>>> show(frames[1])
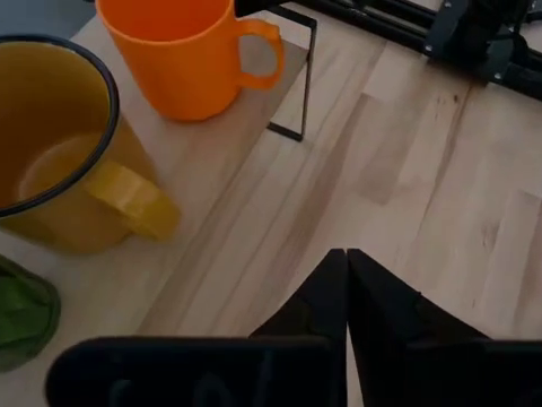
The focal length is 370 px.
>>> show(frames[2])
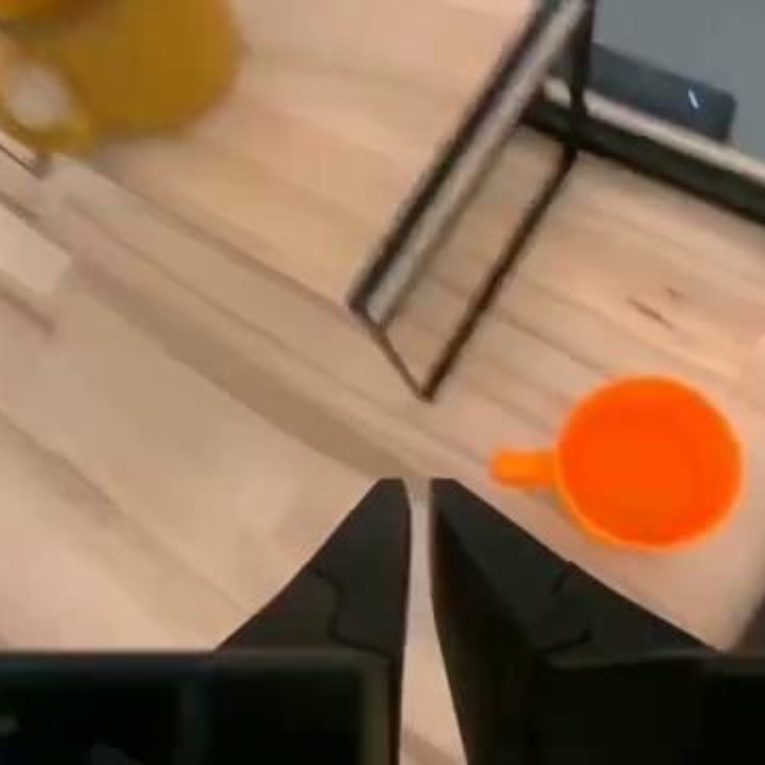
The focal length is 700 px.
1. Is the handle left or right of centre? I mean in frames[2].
Right.
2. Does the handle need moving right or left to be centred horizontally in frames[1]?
Right.
